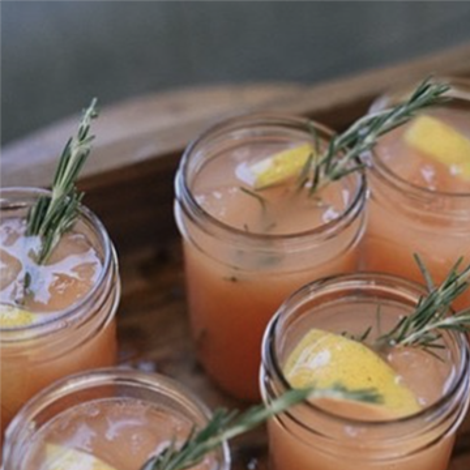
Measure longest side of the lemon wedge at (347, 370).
Roughly 4.9 centimetres.

